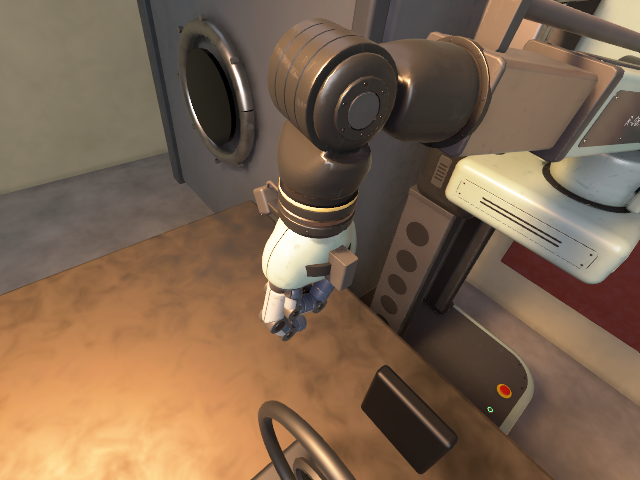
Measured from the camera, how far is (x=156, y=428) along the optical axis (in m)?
0.50

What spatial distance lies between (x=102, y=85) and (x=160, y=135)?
1.503 feet

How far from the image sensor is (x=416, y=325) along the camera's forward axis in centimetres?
133.7

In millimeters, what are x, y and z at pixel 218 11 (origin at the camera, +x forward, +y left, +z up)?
(1059, 310, 697)

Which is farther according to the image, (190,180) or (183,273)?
(190,180)

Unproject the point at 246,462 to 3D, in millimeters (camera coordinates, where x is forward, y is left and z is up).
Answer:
(485, 103, -311)

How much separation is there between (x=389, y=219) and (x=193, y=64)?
2.860 feet

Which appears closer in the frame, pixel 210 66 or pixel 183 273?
pixel 183 273

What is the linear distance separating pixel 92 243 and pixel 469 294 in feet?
6.53

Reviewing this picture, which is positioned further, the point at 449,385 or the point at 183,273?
the point at 183,273

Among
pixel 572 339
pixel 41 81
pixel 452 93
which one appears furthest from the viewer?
pixel 41 81

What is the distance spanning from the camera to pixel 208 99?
4.015 feet

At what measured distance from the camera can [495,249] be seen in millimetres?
1696

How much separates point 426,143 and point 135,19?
2315mm

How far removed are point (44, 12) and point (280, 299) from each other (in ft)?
7.32

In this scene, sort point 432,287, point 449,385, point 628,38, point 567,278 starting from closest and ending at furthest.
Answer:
point 628,38
point 449,385
point 432,287
point 567,278

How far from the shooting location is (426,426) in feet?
1.14

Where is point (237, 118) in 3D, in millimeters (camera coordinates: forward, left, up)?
(1228, 292, 430)

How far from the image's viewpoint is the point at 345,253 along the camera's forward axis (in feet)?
0.87

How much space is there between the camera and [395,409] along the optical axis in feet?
1.24

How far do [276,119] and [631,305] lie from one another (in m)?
1.48

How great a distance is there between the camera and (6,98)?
5.829 ft

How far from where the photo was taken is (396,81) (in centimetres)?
19.7
